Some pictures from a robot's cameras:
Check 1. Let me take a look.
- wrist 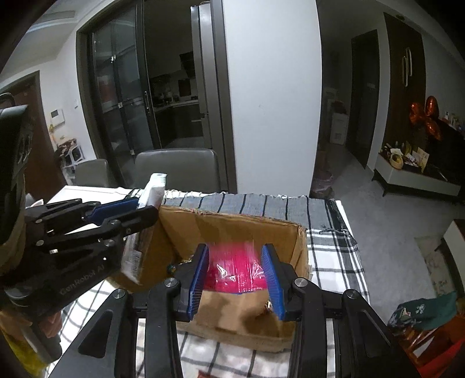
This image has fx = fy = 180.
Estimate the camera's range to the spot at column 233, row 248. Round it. 12 cm
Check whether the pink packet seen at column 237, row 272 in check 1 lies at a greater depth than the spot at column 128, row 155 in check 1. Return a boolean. False
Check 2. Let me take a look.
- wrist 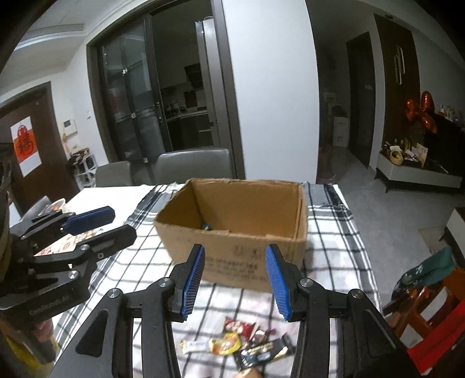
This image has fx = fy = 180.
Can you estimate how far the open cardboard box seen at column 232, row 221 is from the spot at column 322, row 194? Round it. 32 cm
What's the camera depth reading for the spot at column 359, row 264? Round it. 30 cm
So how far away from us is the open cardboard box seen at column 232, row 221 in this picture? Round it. 41 cm
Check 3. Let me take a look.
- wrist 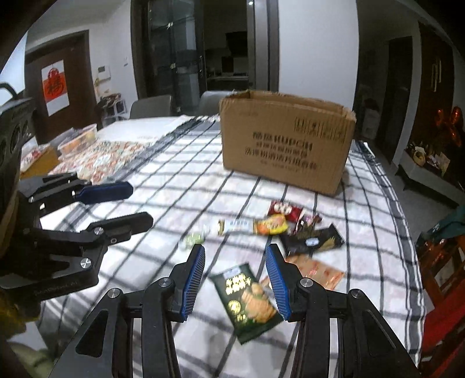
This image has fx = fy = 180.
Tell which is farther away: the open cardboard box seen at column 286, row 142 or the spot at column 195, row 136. The spot at column 195, row 136
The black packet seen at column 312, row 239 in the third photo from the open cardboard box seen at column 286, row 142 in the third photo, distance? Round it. 16 cm
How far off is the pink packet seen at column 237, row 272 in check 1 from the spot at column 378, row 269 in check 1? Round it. 144 cm
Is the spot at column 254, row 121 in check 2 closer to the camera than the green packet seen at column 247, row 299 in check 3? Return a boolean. False
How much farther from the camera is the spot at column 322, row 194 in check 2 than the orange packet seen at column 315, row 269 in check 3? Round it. 37 cm
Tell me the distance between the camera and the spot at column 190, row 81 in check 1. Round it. 293 cm
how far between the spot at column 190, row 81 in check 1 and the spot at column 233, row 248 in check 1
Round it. 380 cm
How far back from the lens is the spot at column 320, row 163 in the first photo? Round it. 173 cm
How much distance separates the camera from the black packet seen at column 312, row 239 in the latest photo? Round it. 23 cm
